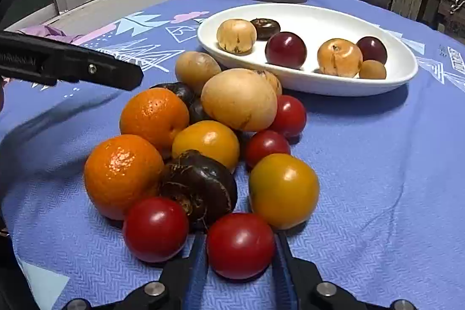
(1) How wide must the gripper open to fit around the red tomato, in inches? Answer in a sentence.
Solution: To fit around the red tomato, the fingers should spread 1.2 inches.
